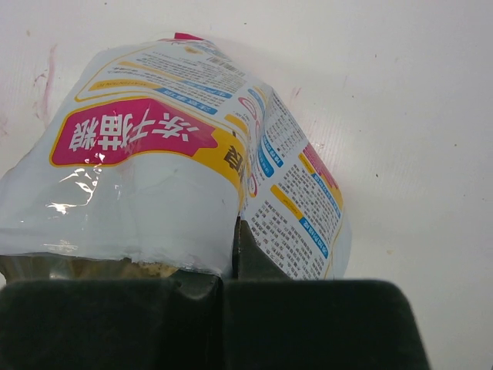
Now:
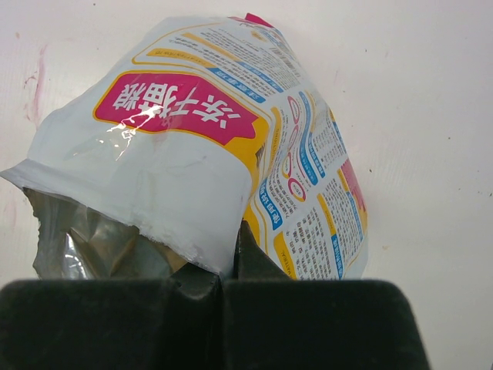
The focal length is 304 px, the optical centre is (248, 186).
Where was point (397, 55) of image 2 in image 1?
[407, 61]
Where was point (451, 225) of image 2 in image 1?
[455, 230]
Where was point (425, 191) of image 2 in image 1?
[431, 197]
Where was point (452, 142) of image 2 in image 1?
[459, 148]
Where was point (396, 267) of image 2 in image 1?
[400, 271]
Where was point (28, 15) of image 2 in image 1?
[39, 12]
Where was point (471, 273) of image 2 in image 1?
[473, 278]
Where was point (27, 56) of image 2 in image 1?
[37, 54]
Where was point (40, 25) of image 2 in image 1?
[51, 23]
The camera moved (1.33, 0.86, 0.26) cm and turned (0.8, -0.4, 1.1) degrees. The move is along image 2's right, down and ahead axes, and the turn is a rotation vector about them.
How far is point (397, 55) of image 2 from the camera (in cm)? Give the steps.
Match in image 1: (407, 61)
Lens distortion: small
Without the rotation = (407, 61) rotated by (-0.8, 0.4, -1.1) degrees = (406, 62)
Parallax in x = 406 - 397 = 9 px, too small to triangulate
Depth by eye ≈ 40.2 cm
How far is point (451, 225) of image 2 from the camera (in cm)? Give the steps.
Match in image 1: (455, 230)
Lens distortion: small
Without the rotation = (455, 230) rotated by (-0.8, 0.4, -1.1) degrees = (459, 231)
Parallax in x = 459 - 451 = 8 px, too small to triangulate
Depth by eye ≈ 42.3 cm
